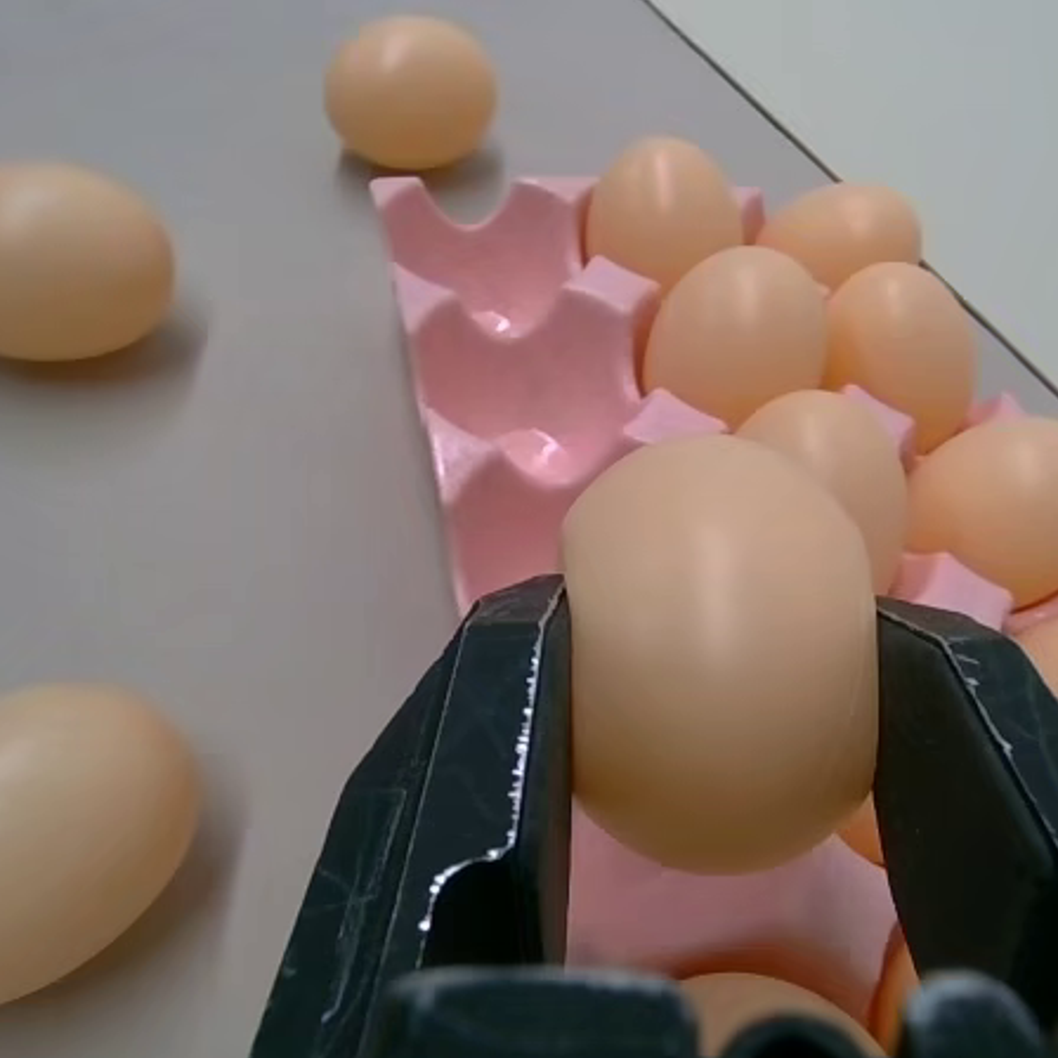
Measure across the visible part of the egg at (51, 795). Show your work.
Real span ~ 4.0 cm
Edge pixels: (51, 686), (51, 981)
Apparent span = 981 - 686 = 295 px
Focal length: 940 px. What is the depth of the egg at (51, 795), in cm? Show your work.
Depth = focal length * real span / apparent span = 940 * 4.0 / 295 = 12.7 cm
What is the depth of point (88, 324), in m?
0.187
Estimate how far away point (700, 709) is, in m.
0.084
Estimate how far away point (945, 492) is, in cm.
18.9
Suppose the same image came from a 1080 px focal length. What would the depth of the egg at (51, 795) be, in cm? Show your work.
Depth = focal length * real span / apparent span = 1080 * 4.0 / 295 = 14.6 cm
